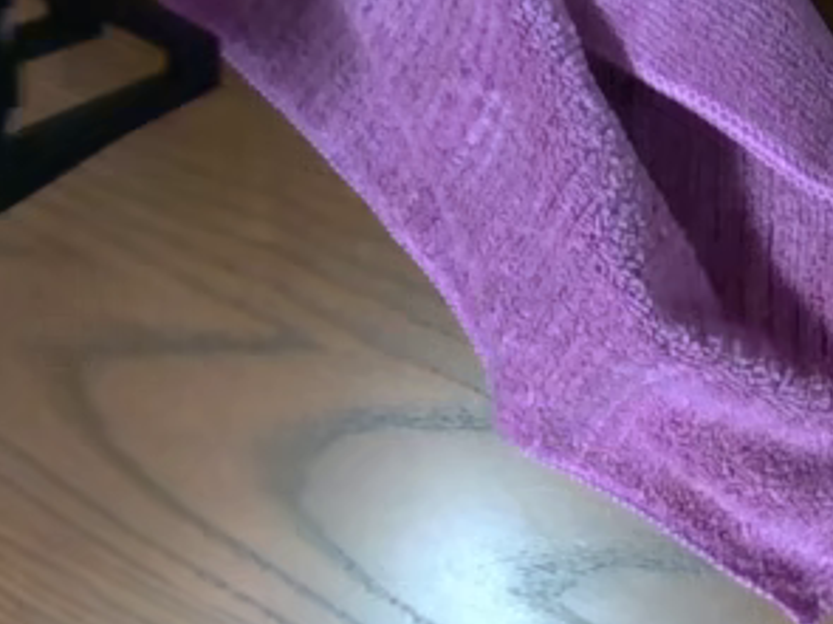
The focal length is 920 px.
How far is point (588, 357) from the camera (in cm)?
22.0
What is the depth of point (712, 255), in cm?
24.3
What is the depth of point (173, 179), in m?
0.300
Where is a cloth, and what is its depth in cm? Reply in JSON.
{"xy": [574, 88], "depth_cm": 20.5}
